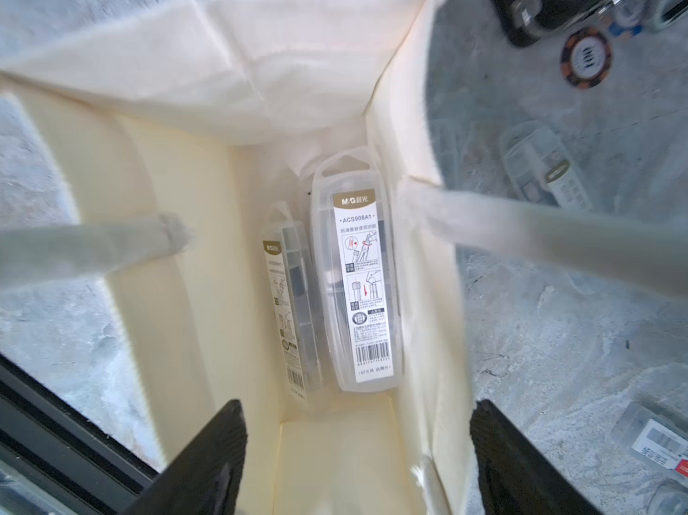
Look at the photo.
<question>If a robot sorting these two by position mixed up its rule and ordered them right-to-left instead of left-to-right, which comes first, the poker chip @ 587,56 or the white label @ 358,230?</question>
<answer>the poker chip</answer>
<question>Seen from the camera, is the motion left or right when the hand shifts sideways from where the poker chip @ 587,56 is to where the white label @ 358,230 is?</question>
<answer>left</answer>
